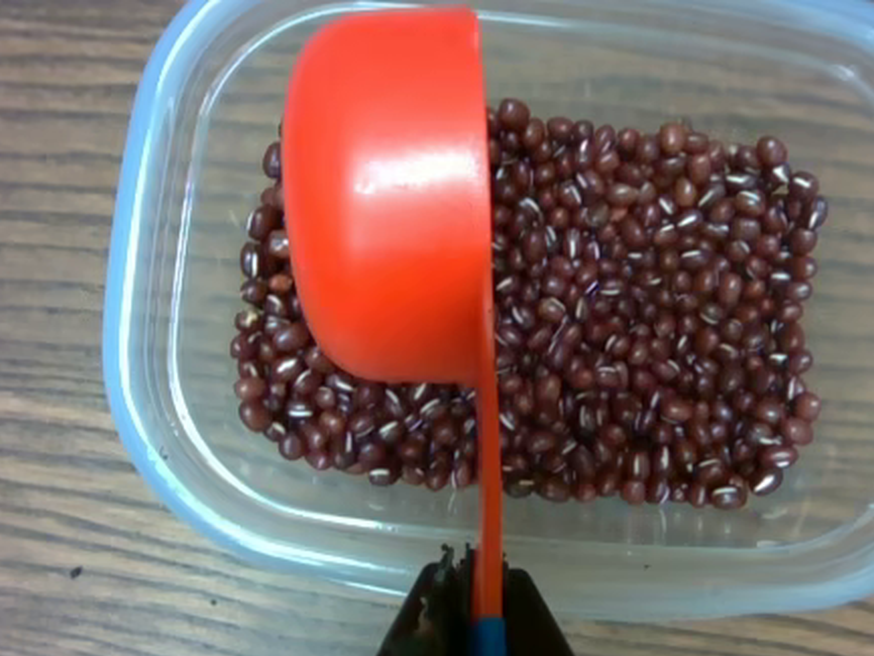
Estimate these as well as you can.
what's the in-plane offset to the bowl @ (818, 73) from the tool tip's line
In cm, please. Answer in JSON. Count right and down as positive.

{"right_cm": 10, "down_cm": -7}

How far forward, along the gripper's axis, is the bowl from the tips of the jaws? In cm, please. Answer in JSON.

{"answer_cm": 14}

